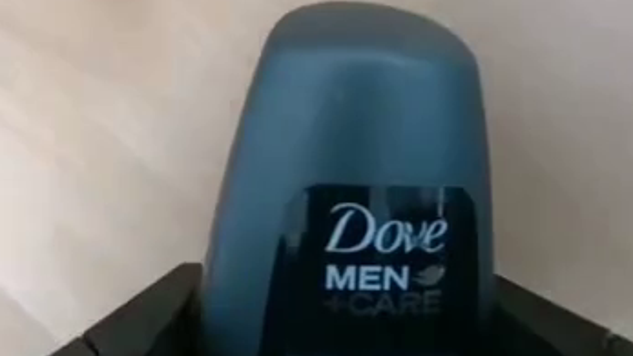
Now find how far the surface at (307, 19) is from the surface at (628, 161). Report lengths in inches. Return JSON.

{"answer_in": 2.3}

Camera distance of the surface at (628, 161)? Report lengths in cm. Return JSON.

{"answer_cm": 10.0}

